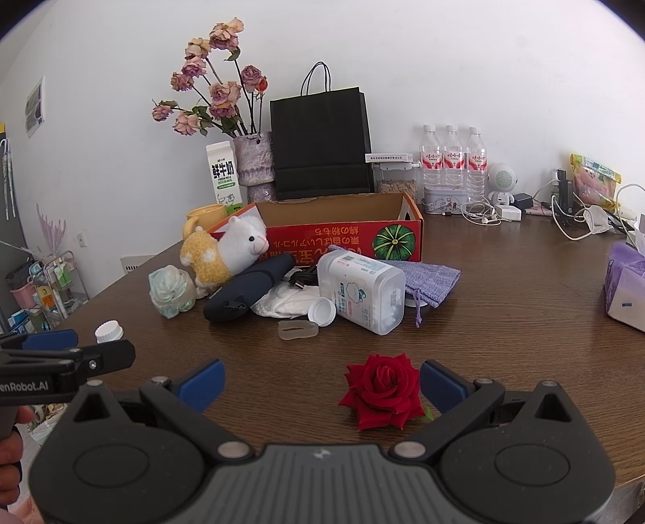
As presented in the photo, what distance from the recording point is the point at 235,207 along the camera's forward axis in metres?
0.80

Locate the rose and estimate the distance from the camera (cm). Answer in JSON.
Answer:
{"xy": [383, 389], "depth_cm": 18.7}

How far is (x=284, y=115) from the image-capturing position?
0.69 m

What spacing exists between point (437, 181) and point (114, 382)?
80.1 cm

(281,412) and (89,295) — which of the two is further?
(89,295)

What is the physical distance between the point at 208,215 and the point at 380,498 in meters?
0.65

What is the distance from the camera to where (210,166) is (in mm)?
727

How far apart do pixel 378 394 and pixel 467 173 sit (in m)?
0.72

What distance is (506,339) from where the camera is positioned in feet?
0.83

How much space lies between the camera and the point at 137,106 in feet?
2.84

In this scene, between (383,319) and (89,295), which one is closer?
(383,319)

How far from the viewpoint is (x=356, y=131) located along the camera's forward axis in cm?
65.9

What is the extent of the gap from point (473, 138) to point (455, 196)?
199 mm

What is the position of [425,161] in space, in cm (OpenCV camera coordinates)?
(26.8, -34.3, 70.5)

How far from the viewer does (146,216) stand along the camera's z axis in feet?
3.60

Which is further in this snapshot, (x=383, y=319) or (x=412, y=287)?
(x=412, y=287)

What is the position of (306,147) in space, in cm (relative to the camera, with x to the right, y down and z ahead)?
(-4.5, -37.5, 71.9)

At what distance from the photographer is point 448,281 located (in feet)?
1.02
